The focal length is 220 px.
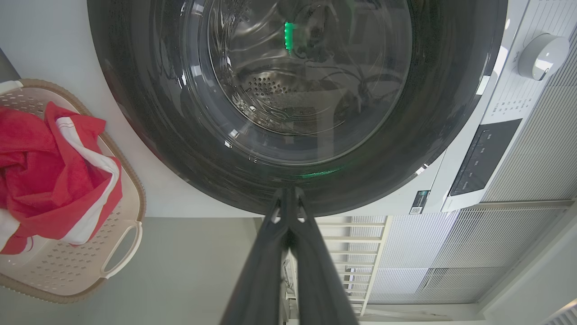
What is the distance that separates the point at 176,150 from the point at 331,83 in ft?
0.81

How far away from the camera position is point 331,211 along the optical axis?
14.59 inches

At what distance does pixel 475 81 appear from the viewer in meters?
0.24

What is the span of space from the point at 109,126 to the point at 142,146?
0.06 meters

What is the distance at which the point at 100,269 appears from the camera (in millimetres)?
336

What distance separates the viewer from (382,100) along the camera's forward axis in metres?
0.30

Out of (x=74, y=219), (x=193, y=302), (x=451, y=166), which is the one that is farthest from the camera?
(x=193, y=302)

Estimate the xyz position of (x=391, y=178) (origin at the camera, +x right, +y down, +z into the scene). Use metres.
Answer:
(0.154, 0.032, 0.329)

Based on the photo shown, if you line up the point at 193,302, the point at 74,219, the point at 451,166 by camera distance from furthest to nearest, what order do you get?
the point at 193,302 > the point at 451,166 > the point at 74,219

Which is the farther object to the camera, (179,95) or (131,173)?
(131,173)

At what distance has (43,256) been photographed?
334 mm

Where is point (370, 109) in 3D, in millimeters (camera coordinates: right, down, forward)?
(118, -68, 312)

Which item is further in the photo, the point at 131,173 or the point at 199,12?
the point at 131,173

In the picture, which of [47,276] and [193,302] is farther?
[193,302]

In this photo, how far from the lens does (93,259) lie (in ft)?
1.14

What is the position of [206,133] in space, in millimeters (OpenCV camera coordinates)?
(-123, -36, 334)

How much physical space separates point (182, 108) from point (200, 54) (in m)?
0.08

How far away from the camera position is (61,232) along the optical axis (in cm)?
25.4

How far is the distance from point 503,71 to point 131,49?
462 mm

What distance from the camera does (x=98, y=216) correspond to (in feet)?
0.96

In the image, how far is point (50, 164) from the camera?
0.26 metres

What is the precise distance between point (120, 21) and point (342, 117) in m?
0.30

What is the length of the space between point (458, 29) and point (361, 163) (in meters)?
0.20
